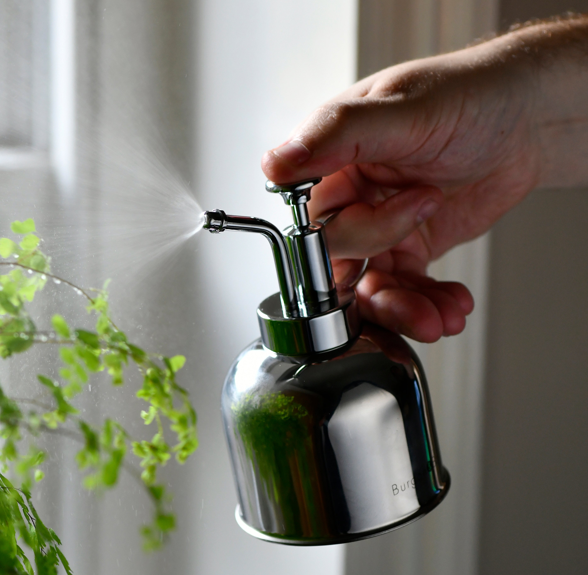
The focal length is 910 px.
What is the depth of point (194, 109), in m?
0.503
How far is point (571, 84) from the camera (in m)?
0.537
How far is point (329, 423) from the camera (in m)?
0.359
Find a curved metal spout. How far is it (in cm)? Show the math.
Pixel: (277, 249)
Opposite edges: (221, 209), (297, 314)
Size in pixels = sqrt((297 - 221)**2 + (314 - 209)**2) = 130 px
True size ~ 5.3 cm
Distance from the camera = focal length * true size / size in pixels = 910 * 5.3 / 130 = 37.1 cm
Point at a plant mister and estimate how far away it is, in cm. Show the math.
Pixel: (324, 404)
Opposite edges: (274, 184), (357, 539)
Size in pixels = sqrt((357 - 274)**2 + (539 - 184)**2) = 365 px
True size ~ 14.9 cm
Distance from the camera = focal length * true size / size in pixels = 910 * 14.9 / 365 = 37.1 cm
